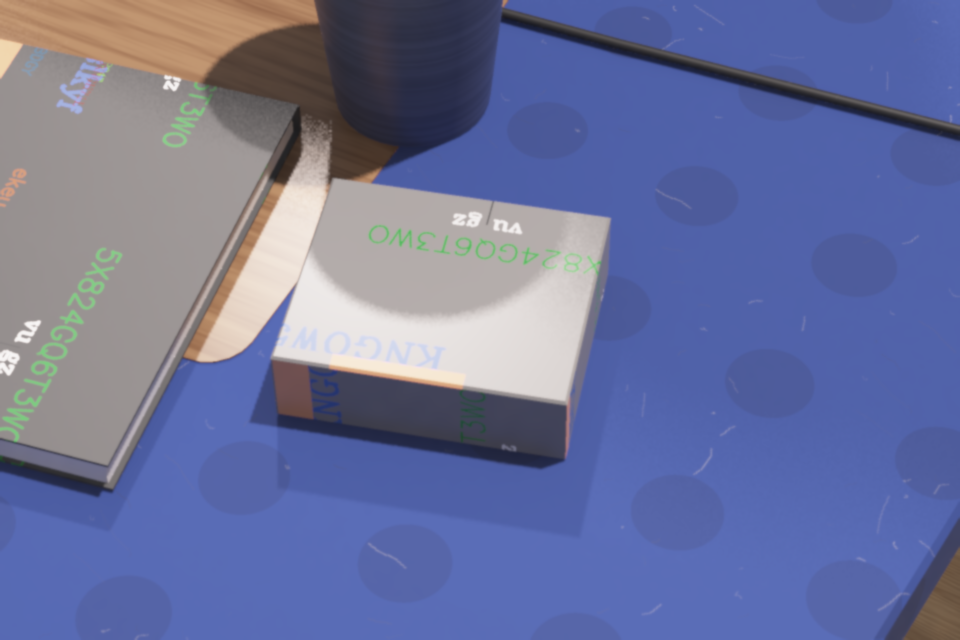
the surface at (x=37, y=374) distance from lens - 660 mm
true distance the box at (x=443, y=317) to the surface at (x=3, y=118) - 170 mm
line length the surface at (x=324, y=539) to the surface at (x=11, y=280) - 129 mm
